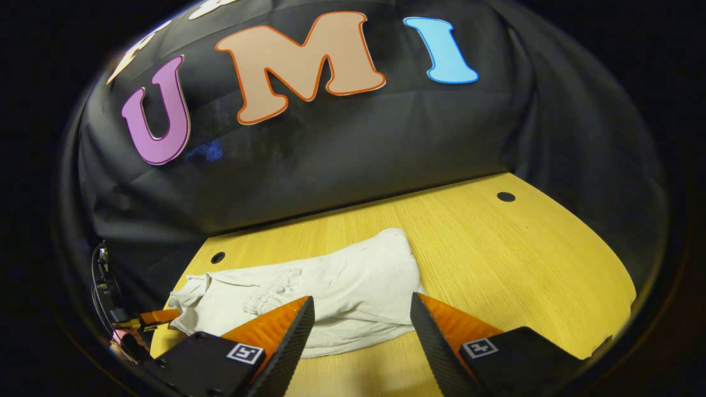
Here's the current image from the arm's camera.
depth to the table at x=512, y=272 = 27.6 centimetres
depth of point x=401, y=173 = 55.4 centimetres
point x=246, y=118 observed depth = 40.6 centimetres
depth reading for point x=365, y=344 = 24.0 centimetres
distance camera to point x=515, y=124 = 47.9 centimetres
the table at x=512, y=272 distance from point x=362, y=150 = 46.1 centimetres
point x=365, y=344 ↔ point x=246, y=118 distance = 56.6 centimetres
